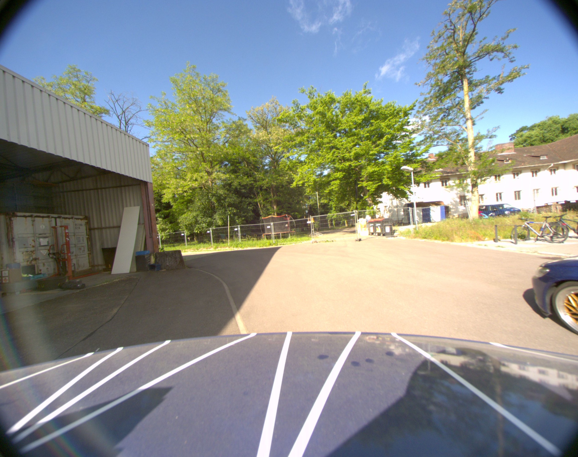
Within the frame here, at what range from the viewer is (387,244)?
11.0 m

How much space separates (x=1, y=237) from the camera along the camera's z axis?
264 inches

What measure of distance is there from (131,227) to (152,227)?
2.80ft

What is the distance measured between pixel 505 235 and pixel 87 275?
60.3 ft

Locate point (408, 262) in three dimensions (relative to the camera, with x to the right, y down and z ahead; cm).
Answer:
(372, 100, 638)

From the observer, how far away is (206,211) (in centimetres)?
2126

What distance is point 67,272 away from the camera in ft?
25.0

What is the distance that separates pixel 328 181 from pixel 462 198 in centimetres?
2610

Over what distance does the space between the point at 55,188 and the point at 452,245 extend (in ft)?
58.5

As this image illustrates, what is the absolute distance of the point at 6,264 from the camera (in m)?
6.69

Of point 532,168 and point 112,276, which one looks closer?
point 112,276

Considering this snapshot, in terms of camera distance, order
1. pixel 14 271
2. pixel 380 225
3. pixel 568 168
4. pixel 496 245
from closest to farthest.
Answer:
1. pixel 14 271
2. pixel 496 245
3. pixel 380 225
4. pixel 568 168

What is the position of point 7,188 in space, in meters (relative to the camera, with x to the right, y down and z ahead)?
(-11.41, -1.70, 8.20)

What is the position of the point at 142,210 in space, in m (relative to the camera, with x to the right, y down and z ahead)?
(-6.57, -0.92, 9.01)

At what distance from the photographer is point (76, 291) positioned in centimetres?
590

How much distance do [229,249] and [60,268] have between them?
10837 mm

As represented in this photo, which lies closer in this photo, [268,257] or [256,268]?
[256,268]

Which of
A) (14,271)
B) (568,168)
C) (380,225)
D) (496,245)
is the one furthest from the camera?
(568,168)

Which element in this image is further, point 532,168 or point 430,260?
point 532,168

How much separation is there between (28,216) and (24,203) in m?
0.54

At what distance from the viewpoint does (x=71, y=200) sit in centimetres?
936

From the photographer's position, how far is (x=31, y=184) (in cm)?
944

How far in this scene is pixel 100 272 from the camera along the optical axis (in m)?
9.37
